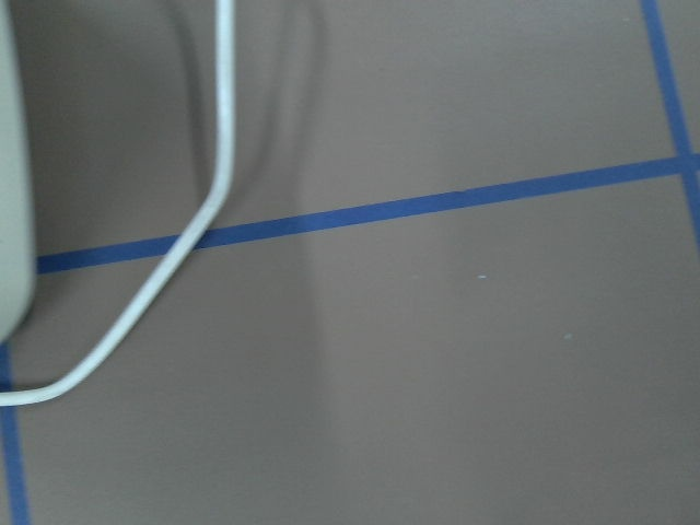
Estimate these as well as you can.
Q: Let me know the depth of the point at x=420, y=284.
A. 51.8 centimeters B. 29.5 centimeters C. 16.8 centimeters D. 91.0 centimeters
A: B.
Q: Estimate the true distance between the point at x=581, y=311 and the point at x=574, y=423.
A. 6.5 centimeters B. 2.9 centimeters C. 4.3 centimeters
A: A.
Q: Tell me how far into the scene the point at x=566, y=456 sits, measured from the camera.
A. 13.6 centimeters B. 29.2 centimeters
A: B.
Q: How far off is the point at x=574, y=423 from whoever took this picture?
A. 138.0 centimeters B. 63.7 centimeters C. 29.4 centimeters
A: C.
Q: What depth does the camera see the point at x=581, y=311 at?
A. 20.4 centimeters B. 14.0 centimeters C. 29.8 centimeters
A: C.
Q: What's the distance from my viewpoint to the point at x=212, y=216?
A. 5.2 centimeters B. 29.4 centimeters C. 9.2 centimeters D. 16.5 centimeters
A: B.
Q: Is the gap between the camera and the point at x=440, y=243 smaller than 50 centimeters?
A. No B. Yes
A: B.
